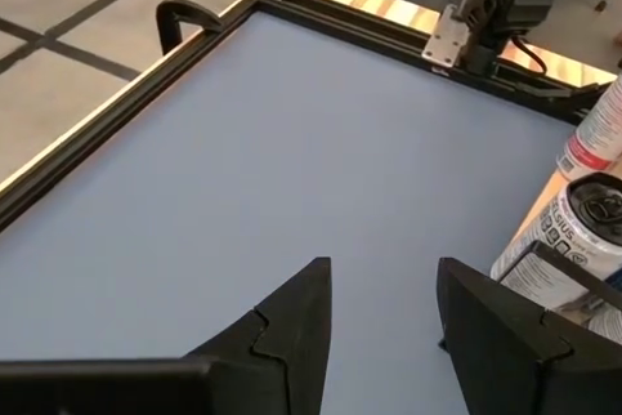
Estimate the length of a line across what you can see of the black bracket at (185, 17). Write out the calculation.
True size ≈ 7.7 cm
Edge pixels: (158, 29), (207, 9)
Size in pixels = √((207 − 158)² + (29 − 9)²) = 53 px
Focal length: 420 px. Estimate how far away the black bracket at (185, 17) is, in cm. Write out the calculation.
Distance = focal length × true size / size in pixels = 420 × 7.7 / 53 = 61.0 cm
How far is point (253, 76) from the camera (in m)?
0.590
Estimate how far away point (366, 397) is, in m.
0.350
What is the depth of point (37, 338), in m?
0.337
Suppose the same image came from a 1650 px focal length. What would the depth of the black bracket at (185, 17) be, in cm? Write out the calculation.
Distance = focal length × true size / size in pixels = 1650 × 7.7 / 53 = 239.7 cm
